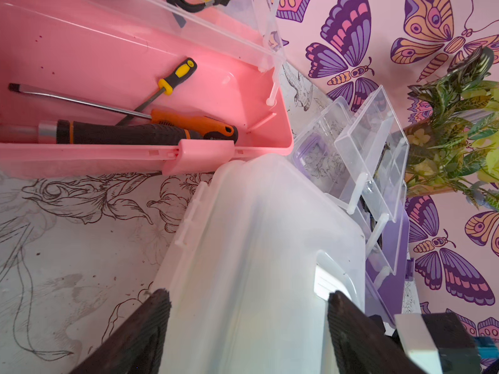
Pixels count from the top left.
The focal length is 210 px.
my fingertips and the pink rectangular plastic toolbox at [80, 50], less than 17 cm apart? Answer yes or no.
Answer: No.
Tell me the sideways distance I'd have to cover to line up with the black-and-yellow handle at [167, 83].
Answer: Left by 9.3 cm.
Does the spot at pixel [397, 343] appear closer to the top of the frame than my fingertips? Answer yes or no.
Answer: No.
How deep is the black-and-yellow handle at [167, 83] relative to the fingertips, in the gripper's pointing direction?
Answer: About 19.5 cm.
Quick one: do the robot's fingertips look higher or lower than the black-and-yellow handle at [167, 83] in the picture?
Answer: Lower.
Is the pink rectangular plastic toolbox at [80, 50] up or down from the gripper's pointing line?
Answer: Up.
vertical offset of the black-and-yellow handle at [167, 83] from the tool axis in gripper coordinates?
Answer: Up by 7.5 cm.
